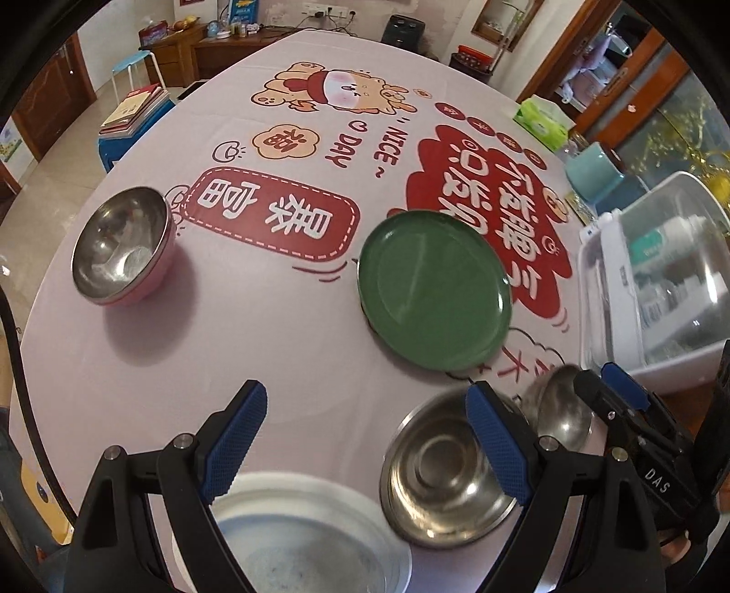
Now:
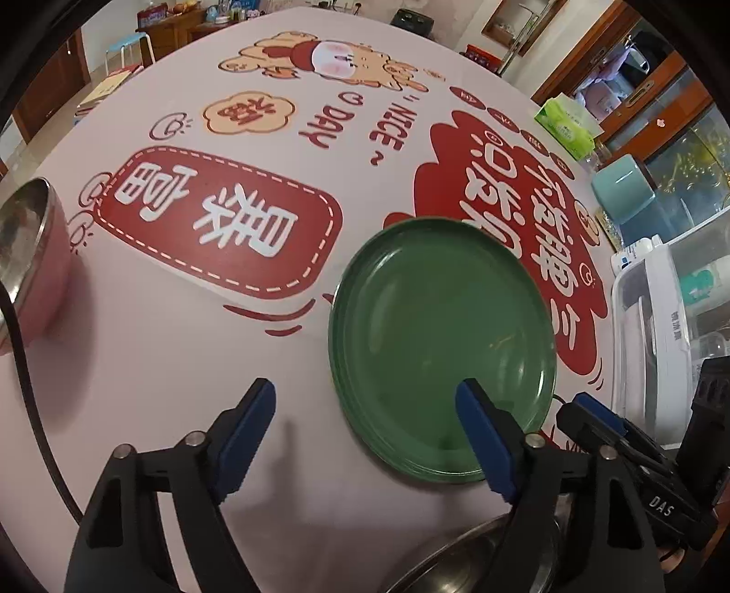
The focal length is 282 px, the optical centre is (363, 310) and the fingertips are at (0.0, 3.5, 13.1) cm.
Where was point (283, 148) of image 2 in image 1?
[316, 169]
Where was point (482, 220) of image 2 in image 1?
[455, 209]
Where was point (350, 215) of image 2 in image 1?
[364, 211]
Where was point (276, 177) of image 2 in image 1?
[315, 189]
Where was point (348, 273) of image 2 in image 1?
[366, 244]
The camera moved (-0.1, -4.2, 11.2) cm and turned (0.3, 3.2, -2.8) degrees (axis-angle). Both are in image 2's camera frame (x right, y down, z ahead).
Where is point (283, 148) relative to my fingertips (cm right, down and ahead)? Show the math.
In image 1: (316, 169)
Lens distortion: too large to triangulate
Depth ≈ 19.5 cm
Right of the camera ≈ -6.5 cm
Down from the camera ≈ -13.1 cm
From the fingertips = (right, down, depth) − fingertips = (-6.5, -13.1, 19.5) − (0.0, 3.5, 13.1) = (-6.5, -16.6, 6.4) cm
Is that point where the fingertips would close? no
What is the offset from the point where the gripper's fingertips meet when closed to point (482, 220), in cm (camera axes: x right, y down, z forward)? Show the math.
In image 1: (455, 209)
Lens distortion: significant, but it mostly cancels in the depth
With the camera's turn undone = (455, 209) rotated by (-0.3, -3.2, 2.8) degrees = (442, 216)
Disparity in x = 442 − 482 = -40 px
Pixels from centre = 442 − 363 = 79 px
Depth = (focal length × move right − pixels from centre × move ahead) / disparity = (282 × (-0.1) − 79 × 11.2) / (-40) = (-28.2 − 884.8) / (-40) = -913 / (-40) = 22.8 cm
Right of the camera ≈ 10.7 cm
Down from the camera ≈ -8.1 cm
From the fingertips = (right, down, depth) − fingertips = (10.7, -8.1, 22.8) − (0.0, 3.5, 13.1) = (10.7, -11.6, 9.7) cm
Is that point where the fingertips would close? no
